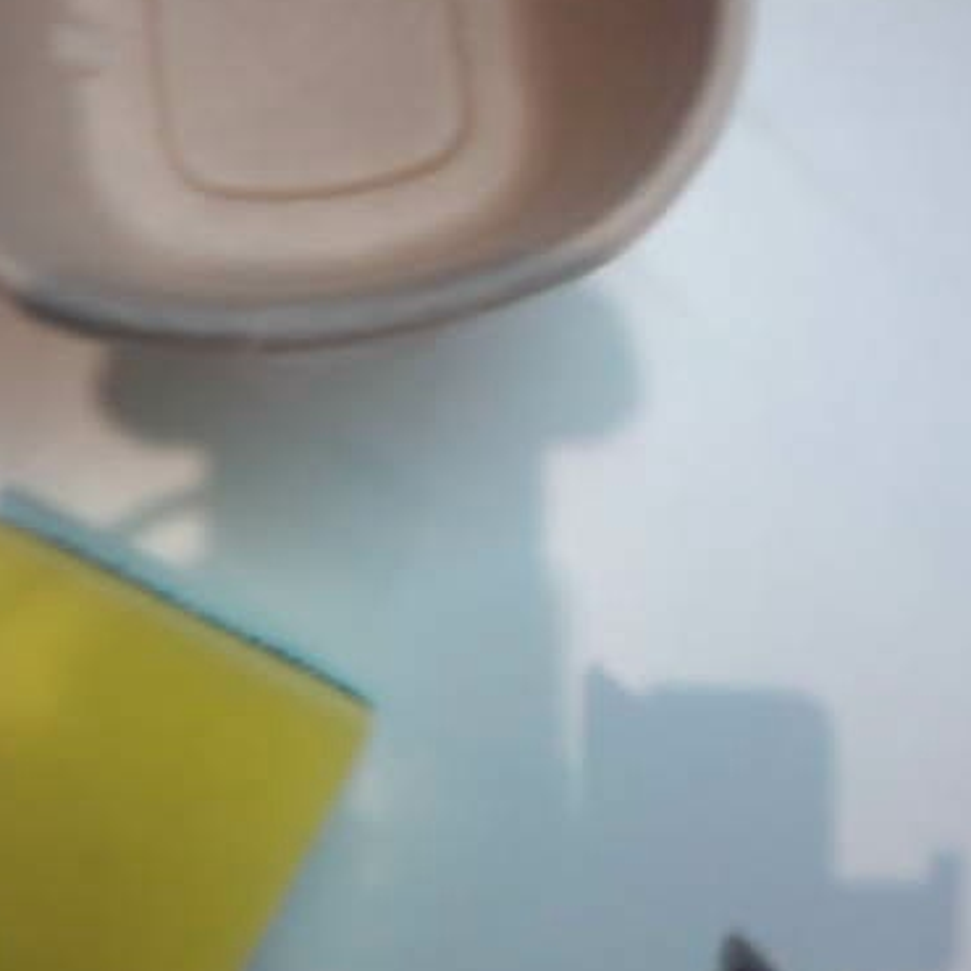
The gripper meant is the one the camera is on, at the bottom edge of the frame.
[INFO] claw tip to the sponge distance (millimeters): 80
